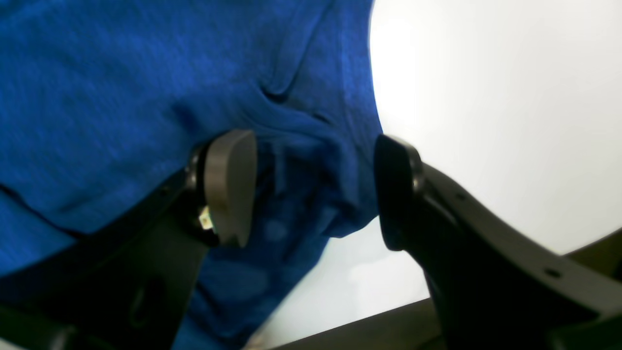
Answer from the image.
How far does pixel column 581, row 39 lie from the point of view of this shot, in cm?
19.3 cm
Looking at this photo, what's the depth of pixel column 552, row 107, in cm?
20.5 cm
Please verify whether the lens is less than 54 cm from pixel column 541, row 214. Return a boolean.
true
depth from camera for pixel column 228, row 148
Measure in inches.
3.4 in
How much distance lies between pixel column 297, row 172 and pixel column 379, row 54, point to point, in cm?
9.3 cm
